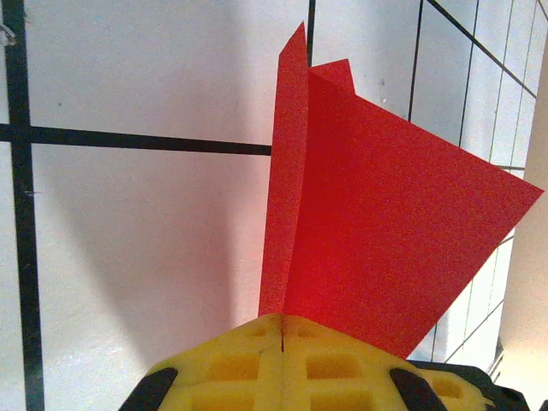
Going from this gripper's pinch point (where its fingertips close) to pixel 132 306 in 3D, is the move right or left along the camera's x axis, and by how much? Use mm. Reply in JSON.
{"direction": "left", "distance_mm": 44}

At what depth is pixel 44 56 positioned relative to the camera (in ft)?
0.259

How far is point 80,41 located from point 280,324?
0.086 meters

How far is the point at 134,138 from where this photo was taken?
0.096 metres

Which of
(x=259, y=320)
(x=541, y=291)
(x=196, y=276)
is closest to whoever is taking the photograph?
(x=259, y=320)

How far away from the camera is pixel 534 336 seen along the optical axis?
1.795ft

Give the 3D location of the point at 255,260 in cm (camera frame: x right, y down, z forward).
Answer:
(-0.7, 2.1, 13.7)

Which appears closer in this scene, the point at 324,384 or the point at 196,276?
the point at 324,384

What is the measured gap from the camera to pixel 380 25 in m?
0.175

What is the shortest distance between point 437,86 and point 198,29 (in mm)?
192

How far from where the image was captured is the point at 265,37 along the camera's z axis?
4.87 inches

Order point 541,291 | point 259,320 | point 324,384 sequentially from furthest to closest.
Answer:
point 541,291, point 259,320, point 324,384

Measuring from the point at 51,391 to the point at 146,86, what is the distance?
0.088 m

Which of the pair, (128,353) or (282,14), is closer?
(128,353)

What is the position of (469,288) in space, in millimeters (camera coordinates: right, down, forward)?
(218, 89, 372)

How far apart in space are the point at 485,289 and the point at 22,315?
0.483 metres

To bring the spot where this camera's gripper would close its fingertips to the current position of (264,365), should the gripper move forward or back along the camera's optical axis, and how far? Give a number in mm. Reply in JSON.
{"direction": "back", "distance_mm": 28}

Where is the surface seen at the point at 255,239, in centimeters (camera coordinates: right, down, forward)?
(-0.7, 1.3, 13.5)

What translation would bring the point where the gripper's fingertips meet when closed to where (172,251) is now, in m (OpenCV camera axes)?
(-0.034, -0.020, 0.016)

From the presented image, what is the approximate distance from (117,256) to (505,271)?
575mm

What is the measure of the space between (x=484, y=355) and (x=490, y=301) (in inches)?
3.37

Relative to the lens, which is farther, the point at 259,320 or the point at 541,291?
the point at 541,291

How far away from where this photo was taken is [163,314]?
0.111m

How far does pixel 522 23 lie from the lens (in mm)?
368

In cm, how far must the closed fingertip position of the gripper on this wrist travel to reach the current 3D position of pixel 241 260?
4.2

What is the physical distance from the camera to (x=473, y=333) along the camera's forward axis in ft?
1.348

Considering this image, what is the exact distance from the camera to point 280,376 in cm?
6.2
